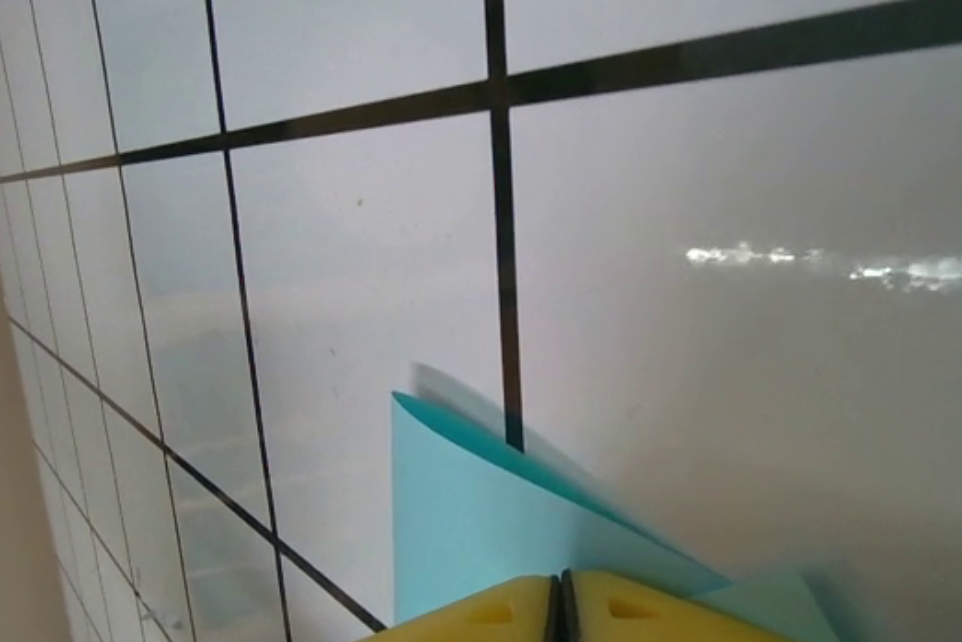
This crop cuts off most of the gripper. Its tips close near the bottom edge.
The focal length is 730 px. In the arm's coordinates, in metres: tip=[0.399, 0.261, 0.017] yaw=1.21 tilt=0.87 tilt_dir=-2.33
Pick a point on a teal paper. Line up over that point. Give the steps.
Teal paper: at (471, 527)
Spot straight below the gripper: (594, 595)
Error right in the image ≈ -0.025 m
Error up in the image ≈ 0.003 m
Image right, in the arm's axes = (cos(yaw), sin(yaw)) = (cos(1.21), sin(1.21)) = (0.353, 0.936)
Image up, in the arm's axes = (-sin(yaw), cos(yaw)) = (-0.936, 0.353)
Move = error right × image right + error up × image up = -0.025 × (0.353, 0.936) + 0.003 × (-0.936, 0.353) = (-0.012, -0.022) m
Target = tip + move = (0.399, 0.261) + (-0.012, -0.022) = (0.387, 0.239) m
Length of the move = √((-0.012)² + (-0.022)²) = 0.025 m
Lined up before moving (within 0.02 m)? 0.025 ≥ 0.02, so no
